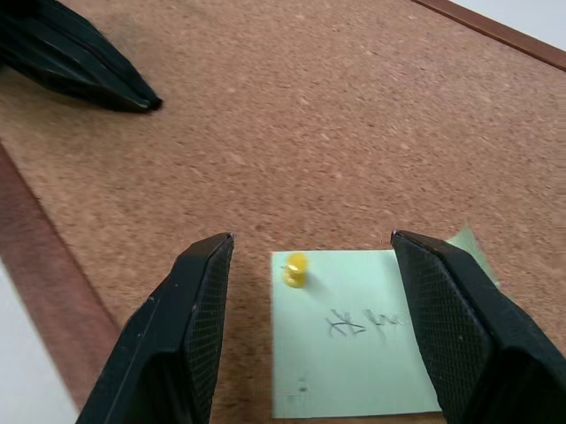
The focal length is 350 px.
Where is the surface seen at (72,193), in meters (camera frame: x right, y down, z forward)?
(-0.079, -0.007, 0.131)

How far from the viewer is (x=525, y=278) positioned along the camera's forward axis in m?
0.121

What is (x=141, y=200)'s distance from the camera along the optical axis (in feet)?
0.428

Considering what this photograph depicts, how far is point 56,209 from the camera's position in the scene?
0.415ft

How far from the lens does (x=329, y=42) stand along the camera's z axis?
7.98 inches

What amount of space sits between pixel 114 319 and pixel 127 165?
0.208 ft

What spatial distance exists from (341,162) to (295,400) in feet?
0.306

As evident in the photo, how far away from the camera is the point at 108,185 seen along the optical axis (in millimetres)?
134

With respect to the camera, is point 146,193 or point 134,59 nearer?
point 146,193

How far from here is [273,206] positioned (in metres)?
0.133

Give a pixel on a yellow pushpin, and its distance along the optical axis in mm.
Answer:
(294,270), 107 mm

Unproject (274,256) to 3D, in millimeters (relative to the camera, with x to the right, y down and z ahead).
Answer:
(-2, 15, 120)

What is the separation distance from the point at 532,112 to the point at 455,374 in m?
0.166

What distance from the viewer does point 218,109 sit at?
0.162 meters

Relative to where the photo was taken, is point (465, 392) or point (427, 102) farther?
point (427, 102)

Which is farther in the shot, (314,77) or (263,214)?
(314,77)

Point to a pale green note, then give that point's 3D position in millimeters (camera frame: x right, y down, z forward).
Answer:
(354, 352), at (22, 41, 103)

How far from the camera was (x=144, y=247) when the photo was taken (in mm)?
119

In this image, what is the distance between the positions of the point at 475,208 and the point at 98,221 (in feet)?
0.474
